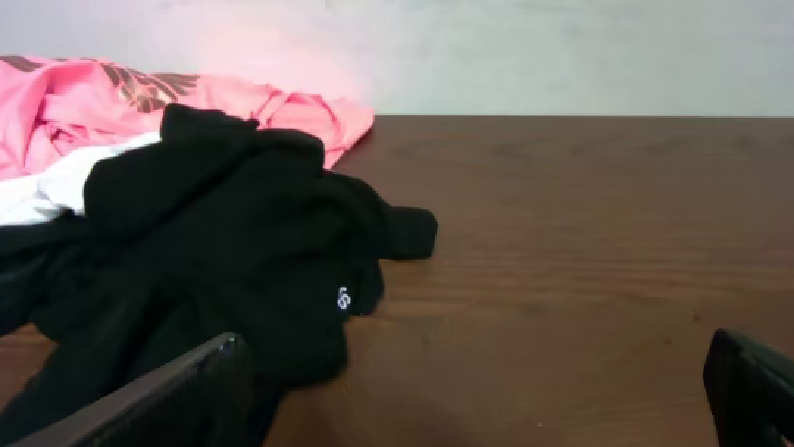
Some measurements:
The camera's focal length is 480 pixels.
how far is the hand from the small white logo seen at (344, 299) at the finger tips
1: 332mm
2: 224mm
2
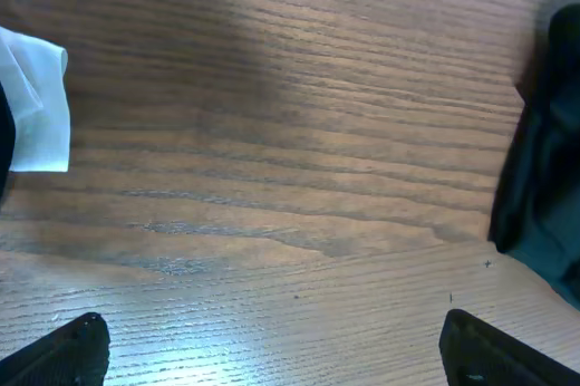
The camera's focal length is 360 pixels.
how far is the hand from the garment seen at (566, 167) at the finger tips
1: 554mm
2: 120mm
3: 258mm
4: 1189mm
3
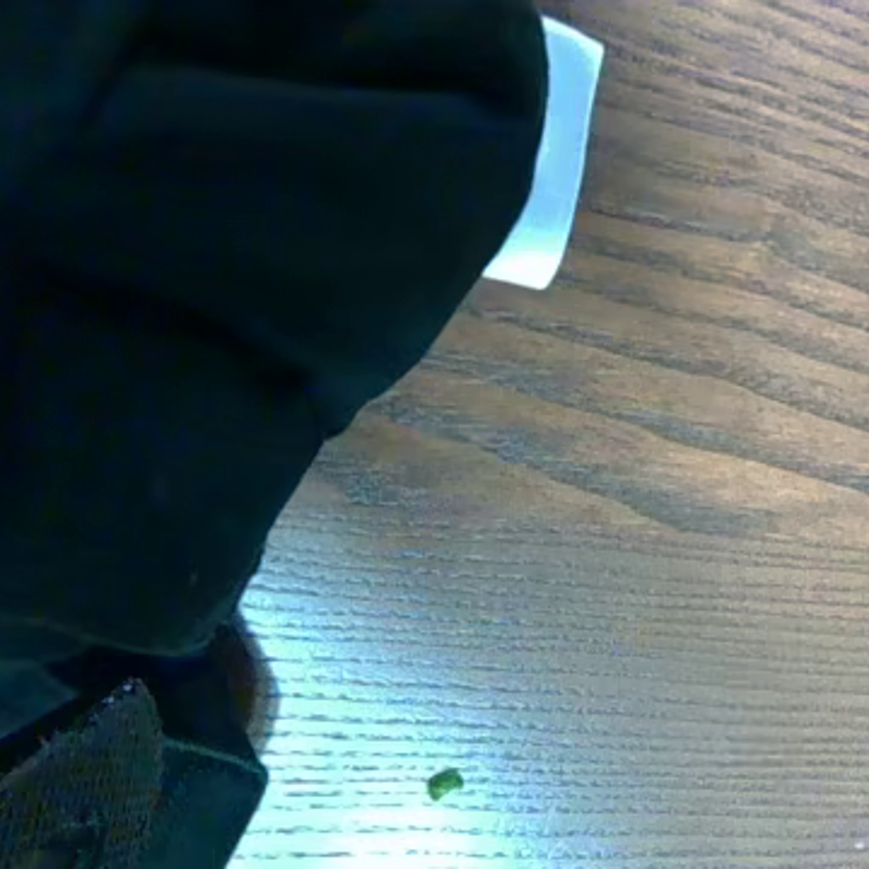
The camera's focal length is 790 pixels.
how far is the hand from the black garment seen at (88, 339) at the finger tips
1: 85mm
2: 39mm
1
